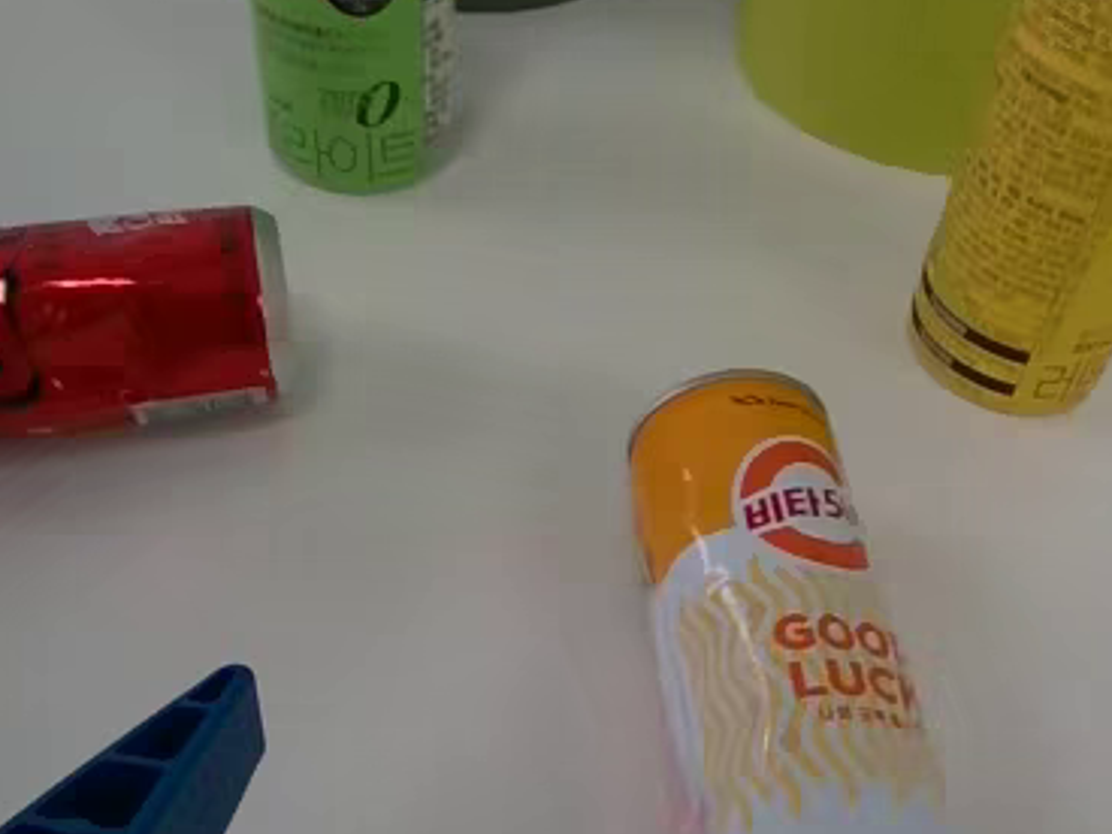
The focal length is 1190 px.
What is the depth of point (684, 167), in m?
0.440
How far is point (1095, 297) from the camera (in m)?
0.331
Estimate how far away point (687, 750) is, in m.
0.234
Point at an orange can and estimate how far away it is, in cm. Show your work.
Location: (790, 708)
Edge pixels: (670, 724), (912, 685)
Size in the image = sqrt((912 - 670)^2 + (724 - 685)^2) = 245 px
Real size: about 4.9 cm
Depth = focal length * real size / size in the image = 1190 * 4.9 / 245 = 23.8 cm
